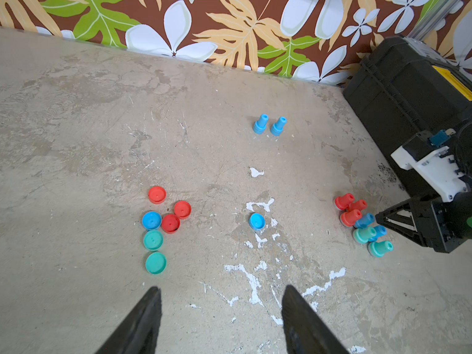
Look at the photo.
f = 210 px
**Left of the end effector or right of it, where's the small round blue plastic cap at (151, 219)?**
Going by the photo, left.

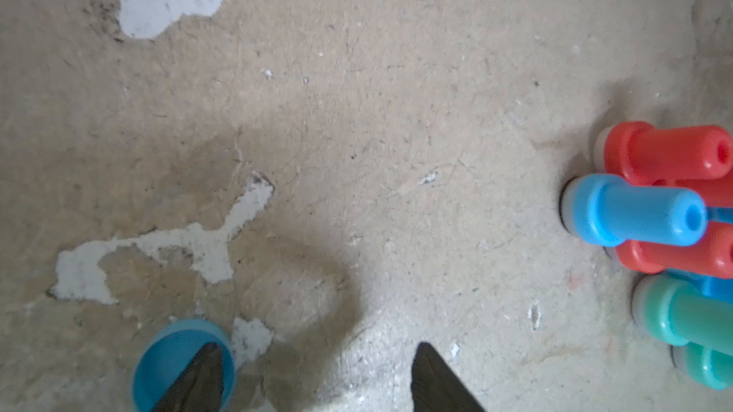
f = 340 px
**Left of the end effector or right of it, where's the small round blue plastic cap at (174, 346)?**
Going by the photo, left.

